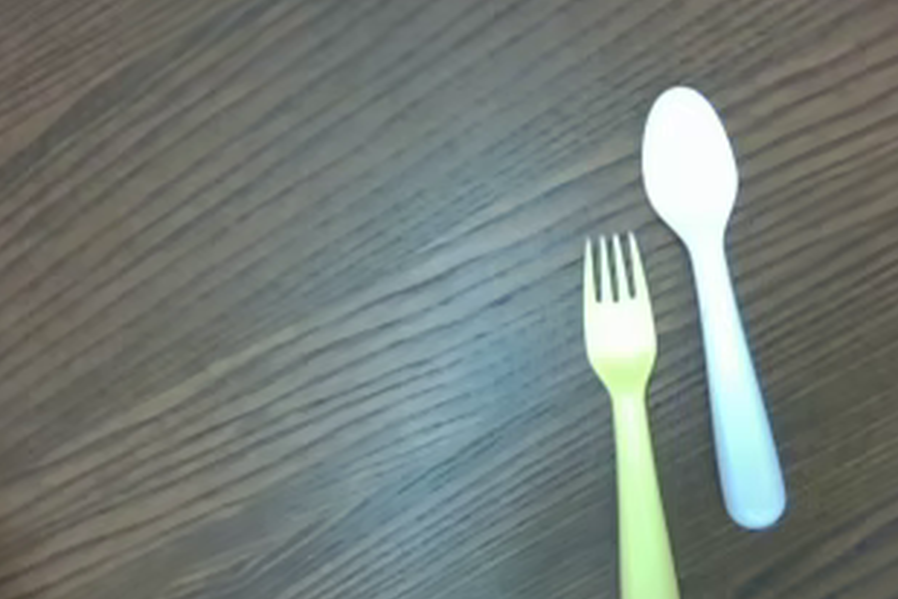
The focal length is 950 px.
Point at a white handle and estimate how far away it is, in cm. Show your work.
Location: (742, 425)
Opposite edges: (709, 246), (760, 526)
Span in the image = sqrt((760 - 709)**2 + (526 - 246)**2) = 285 px
Physical span ~ 10.3 cm
Distance from the camera = focal length * physical span / span in the image = 950 * 10.3 / 285 = 34.3 cm
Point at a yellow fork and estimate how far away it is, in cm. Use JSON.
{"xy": [620, 321], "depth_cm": 34.6}
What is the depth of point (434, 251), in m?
0.359
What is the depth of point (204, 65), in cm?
36.6
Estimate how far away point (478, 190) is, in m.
0.357
